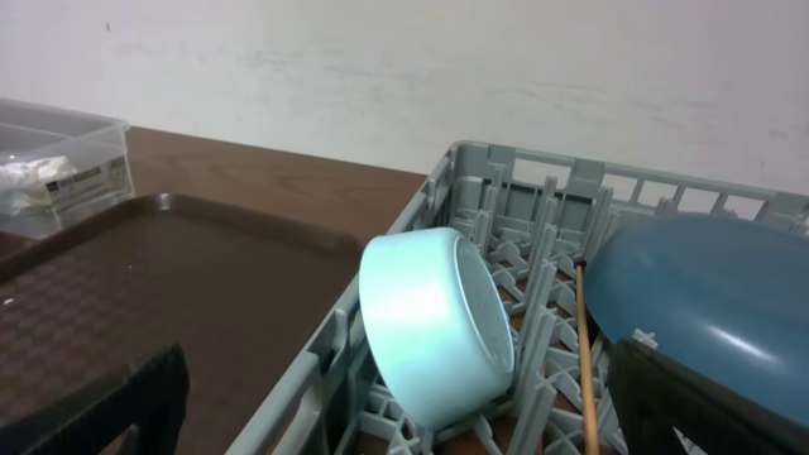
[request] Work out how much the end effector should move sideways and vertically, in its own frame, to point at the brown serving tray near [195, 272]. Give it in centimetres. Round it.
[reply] 20 cm to the left and 13 cm down.
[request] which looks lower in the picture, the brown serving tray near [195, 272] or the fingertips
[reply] The fingertips.
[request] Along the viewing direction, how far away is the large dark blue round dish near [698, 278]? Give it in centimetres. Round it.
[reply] 25 cm.
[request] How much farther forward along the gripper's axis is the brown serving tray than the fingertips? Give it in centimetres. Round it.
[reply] 26 cm.
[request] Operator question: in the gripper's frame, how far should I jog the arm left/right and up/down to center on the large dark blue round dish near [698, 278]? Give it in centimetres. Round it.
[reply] 19 cm to the right and 6 cm down.
